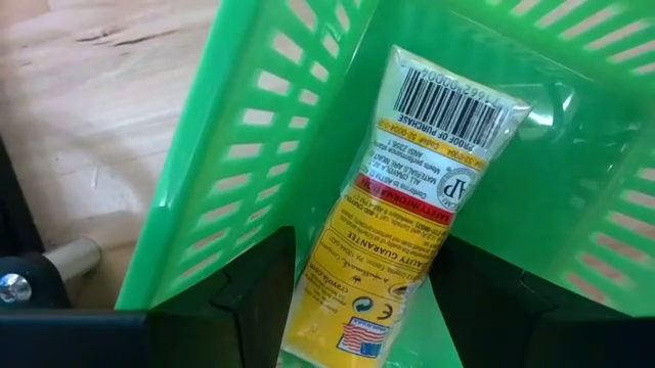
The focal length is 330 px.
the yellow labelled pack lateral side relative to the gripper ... right
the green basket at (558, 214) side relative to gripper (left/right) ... right
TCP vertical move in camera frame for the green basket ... up
